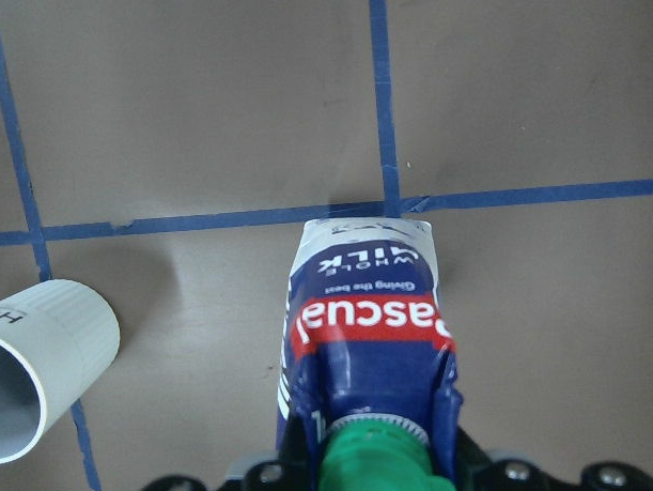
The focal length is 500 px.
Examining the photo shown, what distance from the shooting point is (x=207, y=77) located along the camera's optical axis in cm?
30.8

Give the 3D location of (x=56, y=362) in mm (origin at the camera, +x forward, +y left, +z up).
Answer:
(278, 151, -65)

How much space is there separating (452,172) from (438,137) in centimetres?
2.4

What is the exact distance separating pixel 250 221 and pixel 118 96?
11.4 cm

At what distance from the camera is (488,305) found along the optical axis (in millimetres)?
329

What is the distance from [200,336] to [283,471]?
0.824 ft

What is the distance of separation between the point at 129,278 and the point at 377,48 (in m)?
0.223

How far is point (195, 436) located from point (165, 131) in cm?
22.2

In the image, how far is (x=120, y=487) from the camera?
0.388m

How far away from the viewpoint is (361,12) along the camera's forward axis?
0.958 feet

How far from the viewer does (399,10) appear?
0.290 meters

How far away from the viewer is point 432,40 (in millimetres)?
293

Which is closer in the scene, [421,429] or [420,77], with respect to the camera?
[421,429]

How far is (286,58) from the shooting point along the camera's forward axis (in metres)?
0.301

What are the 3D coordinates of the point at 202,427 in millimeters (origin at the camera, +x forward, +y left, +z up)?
(369, 92, -135)

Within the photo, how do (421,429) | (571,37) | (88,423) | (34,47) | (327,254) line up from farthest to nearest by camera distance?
(88,423)
(34,47)
(571,37)
(327,254)
(421,429)

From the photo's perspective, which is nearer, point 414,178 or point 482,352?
point 414,178

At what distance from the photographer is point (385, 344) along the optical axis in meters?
0.140

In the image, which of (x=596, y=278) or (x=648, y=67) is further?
(x=596, y=278)

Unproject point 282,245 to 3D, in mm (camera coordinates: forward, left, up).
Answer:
(330, 29, 0)

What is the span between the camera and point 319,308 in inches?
6.04

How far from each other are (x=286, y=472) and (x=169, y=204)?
24.9 cm

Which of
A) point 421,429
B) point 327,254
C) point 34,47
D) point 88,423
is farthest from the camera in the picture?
point 88,423
